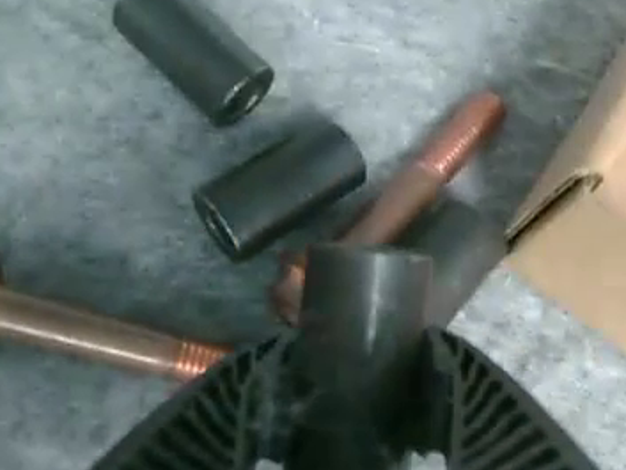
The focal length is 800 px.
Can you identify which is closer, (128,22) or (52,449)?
(52,449)

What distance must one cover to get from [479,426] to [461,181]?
104 millimetres

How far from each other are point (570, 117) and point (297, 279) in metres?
0.09

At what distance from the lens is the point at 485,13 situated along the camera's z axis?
0.21m

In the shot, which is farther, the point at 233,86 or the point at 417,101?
the point at 417,101

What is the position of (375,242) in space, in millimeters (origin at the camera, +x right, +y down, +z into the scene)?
(14, 2, 177)

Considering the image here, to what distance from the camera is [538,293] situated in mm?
189

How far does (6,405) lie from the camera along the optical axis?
167 mm

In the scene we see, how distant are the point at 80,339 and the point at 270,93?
0.07 metres

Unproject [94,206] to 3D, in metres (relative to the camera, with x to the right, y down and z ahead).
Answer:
(-0.048, -0.006, 0.183)

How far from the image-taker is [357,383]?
0.11 meters

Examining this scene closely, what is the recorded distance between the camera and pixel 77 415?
16.8 cm

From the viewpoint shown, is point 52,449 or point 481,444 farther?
point 52,449

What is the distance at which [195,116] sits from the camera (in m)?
0.19

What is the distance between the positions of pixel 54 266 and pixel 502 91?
11.7 cm

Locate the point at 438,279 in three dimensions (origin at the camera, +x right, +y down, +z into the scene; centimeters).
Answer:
(2.7, 1.0, 17.1)

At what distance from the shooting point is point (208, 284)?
0.590 ft

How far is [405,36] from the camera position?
206 millimetres

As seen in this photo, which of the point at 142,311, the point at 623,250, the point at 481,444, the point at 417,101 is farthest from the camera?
the point at 417,101

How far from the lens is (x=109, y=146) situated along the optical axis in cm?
18.7

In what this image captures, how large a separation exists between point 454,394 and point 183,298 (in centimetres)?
8.6

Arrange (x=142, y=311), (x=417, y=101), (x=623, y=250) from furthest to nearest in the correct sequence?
(x=417, y=101) > (x=142, y=311) > (x=623, y=250)

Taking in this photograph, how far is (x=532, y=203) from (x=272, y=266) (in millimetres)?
60
